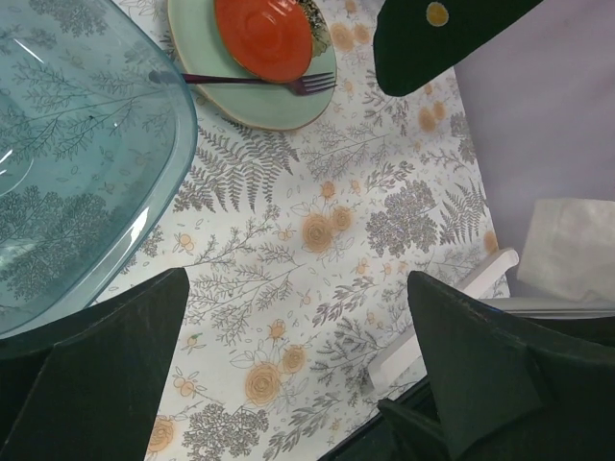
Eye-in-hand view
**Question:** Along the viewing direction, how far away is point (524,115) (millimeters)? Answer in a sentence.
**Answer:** From the viewpoint of this photo, point (524,115) is 600mm away.

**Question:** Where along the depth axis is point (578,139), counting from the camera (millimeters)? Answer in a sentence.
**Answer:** Point (578,139) is at a depth of 554mm.

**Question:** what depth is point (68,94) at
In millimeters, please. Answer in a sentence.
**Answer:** The range from the camera to point (68,94) is 310mm.

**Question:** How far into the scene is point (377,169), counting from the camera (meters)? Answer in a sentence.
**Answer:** The distance between the lens and point (377,169) is 0.50m.

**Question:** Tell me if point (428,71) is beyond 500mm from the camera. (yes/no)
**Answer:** No.

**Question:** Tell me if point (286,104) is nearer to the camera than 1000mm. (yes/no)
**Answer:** Yes.

